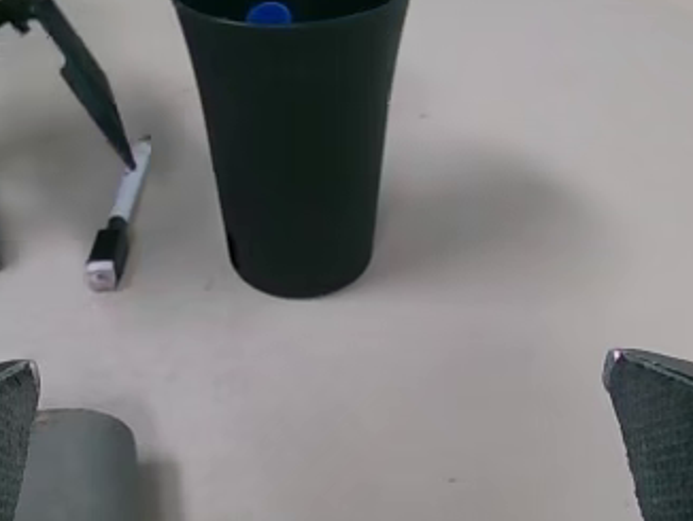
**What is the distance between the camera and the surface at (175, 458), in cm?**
26.7 cm

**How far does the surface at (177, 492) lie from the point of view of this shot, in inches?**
10.1 in

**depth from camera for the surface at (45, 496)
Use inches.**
9.0 in

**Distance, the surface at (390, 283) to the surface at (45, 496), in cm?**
16.0 cm

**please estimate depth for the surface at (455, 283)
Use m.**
0.337 m

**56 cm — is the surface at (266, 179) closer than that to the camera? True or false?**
true

